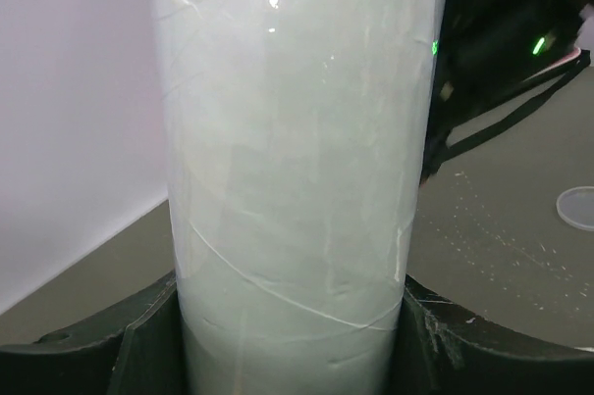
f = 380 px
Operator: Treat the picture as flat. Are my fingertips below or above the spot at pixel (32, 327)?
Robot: above
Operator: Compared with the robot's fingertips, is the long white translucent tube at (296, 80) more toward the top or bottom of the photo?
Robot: top
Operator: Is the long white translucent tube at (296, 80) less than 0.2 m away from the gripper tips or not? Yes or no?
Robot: yes
